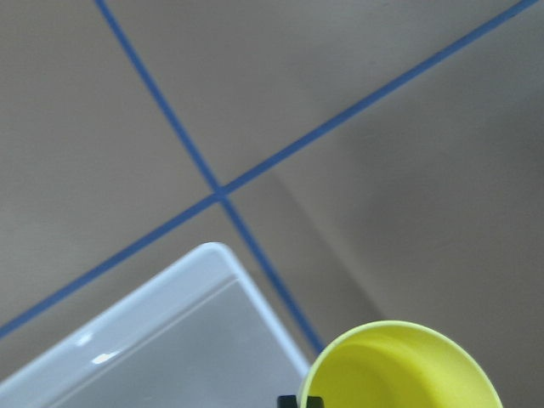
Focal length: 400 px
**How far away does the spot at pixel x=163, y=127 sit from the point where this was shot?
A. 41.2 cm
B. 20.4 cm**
A. 41.2 cm

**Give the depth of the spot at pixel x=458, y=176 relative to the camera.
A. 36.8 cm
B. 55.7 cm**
A. 36.8 cm

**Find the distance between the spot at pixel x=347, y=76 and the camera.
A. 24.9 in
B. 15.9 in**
B. 15.9 in

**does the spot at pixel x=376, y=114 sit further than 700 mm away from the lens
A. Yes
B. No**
B. No

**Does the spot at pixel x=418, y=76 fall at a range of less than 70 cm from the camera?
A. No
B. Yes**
B. Yes

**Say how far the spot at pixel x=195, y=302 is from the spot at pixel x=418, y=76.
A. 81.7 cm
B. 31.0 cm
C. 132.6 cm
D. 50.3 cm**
B. 31.0 cm

